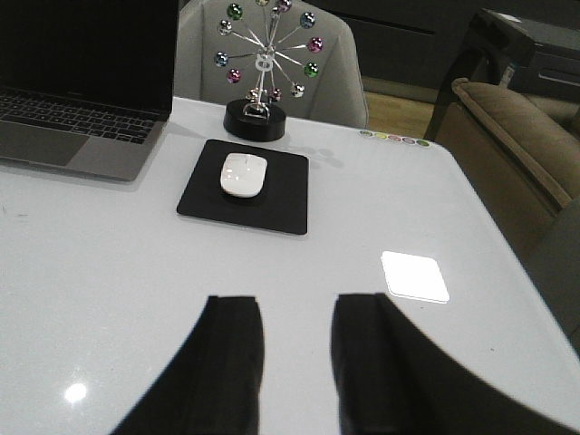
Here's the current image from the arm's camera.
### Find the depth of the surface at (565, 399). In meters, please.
0.425m.

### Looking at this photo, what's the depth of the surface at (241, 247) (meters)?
0.514m.

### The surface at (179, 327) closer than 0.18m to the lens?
Nope.

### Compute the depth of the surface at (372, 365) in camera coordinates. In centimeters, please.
8.8cm.

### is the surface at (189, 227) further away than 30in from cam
Nope.

